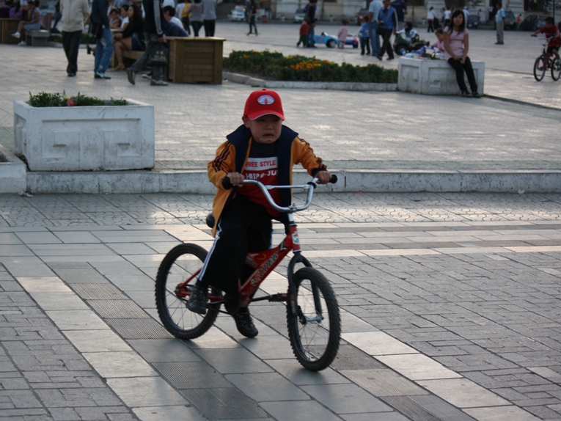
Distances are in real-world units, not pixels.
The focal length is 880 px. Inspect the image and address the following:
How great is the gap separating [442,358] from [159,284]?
5.55ft

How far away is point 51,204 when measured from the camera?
27.4 feet

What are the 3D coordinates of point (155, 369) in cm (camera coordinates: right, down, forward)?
(-65, 82, 451)

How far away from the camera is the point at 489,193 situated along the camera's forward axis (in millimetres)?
9825

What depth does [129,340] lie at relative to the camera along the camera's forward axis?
491 centimetres

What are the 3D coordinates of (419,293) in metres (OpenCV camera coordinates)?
(0.94, 0.57, 5.96)

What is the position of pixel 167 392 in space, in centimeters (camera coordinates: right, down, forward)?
(-54, 87, 419)

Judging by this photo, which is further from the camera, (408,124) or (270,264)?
(408,124)

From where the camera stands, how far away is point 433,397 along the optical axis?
13.9 feet

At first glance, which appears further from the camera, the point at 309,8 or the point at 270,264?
the point at 309,8

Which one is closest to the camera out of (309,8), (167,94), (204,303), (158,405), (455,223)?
(158,405)

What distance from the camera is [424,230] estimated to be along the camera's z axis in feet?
26.1

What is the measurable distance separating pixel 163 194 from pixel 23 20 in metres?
24.7

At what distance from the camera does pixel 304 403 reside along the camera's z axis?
4.14 meters

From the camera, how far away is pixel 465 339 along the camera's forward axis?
507 centimetres

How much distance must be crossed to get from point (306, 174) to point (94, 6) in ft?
33.0

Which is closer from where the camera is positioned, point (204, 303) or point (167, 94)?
point (204, 303)

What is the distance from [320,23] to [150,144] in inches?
2260

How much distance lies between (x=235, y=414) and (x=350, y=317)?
159cm

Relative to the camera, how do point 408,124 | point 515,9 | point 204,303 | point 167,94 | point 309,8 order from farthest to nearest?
1. point 515,9
2. point 309,8
3. point 167,94
4. point 408,124
5. point 204,303

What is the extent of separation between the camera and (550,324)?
5.43 metres

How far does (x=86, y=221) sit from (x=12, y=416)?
160 inches

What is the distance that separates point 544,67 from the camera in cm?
2246
